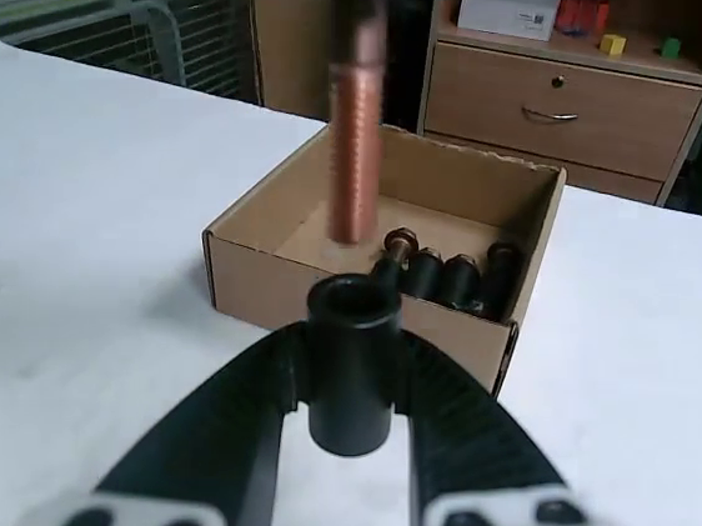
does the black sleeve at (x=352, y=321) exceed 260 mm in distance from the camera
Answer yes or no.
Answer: no
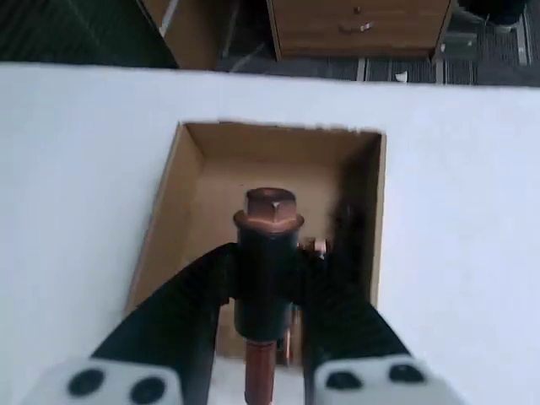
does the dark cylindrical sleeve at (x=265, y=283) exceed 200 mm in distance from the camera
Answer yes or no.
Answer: no
